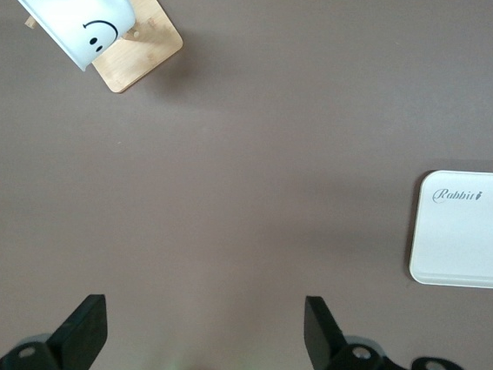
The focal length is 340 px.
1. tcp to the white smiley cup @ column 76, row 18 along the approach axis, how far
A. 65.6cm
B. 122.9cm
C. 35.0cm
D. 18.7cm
D
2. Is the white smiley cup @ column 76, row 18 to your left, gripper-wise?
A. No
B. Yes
B
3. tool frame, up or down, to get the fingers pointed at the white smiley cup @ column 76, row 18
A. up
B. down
A
